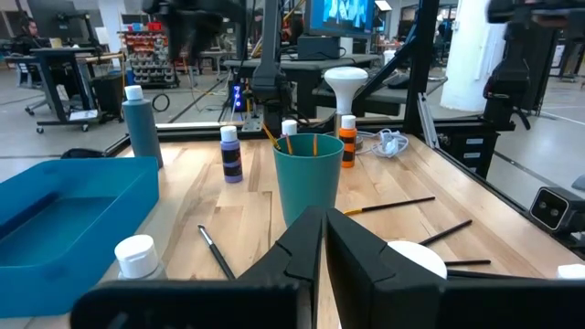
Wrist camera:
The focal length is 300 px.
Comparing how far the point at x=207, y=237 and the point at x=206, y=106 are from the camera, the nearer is the point at x=207, y=237.
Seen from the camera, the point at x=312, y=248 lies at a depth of 0.073 m.
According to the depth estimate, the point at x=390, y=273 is 0.060 m from the camera.
